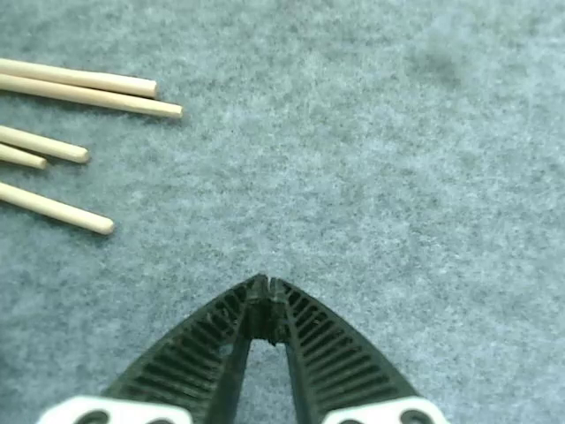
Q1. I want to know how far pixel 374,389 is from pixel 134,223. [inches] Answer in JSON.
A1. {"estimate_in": 3.9}

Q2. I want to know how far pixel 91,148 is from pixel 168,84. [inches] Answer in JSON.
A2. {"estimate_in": 1.5}

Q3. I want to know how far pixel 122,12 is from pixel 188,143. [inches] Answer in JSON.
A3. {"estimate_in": 2.4}

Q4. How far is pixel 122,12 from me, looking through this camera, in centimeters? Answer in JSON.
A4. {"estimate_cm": 15.8}

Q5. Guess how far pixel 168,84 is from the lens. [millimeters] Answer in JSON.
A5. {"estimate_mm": 153}

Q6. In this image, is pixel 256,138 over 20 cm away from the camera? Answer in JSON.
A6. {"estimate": false}

